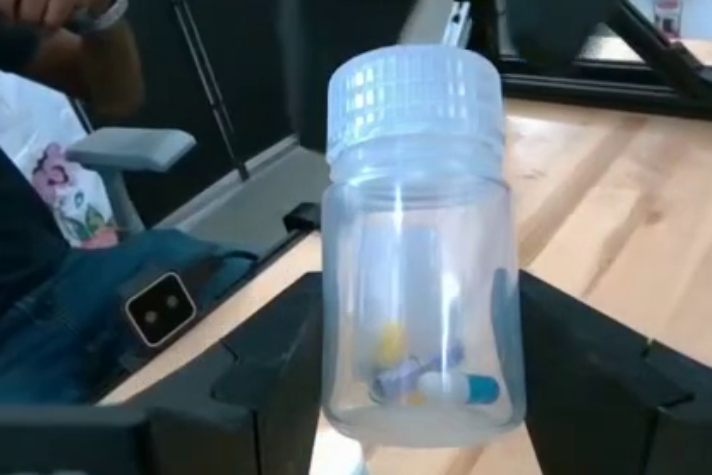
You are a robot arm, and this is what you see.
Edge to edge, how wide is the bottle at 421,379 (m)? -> Width-wise, the bottle at 421,379 comes in at 0.033 meters.
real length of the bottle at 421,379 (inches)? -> The longest side of the bottle at 421,379 is approximately 2.6 inches.
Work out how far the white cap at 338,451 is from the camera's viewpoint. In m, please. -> The white cap at 338,451 lies at roughly 0.233 meters from the camera.
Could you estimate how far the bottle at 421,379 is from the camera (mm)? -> From the lens, the bottle at 421,379 is about 82 millimeters away.
